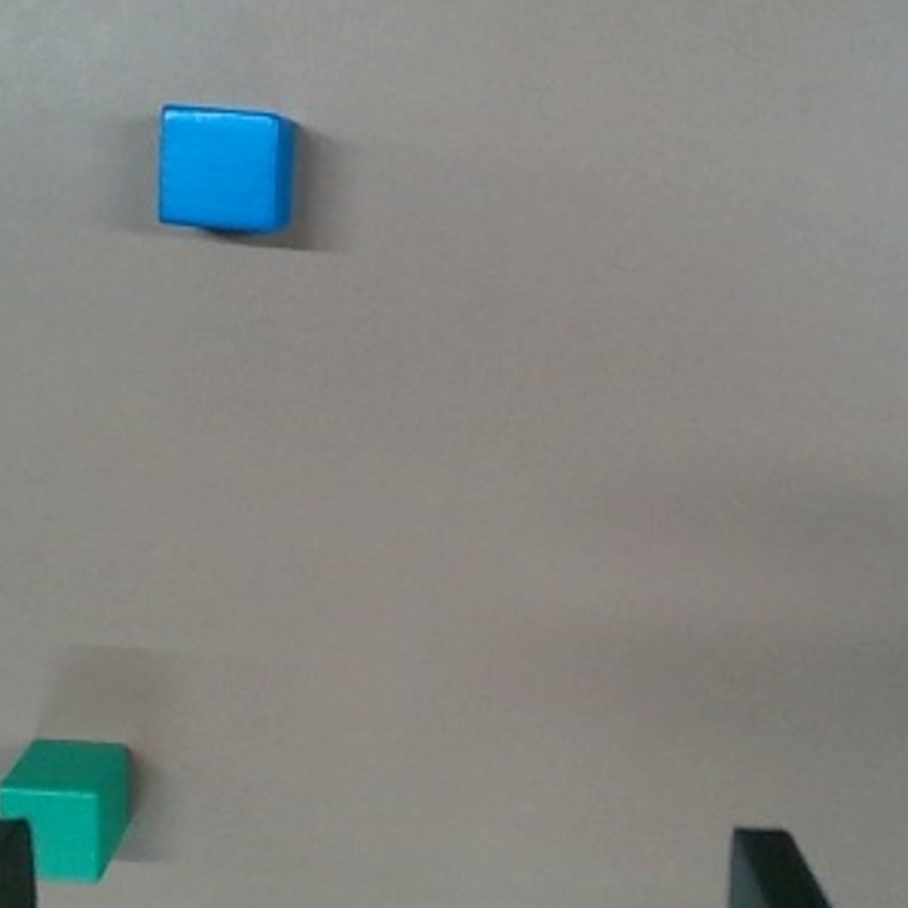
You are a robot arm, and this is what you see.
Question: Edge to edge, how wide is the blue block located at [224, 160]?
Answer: 5.5 centimetres.

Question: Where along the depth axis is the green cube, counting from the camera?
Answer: 56.3 centimetres.

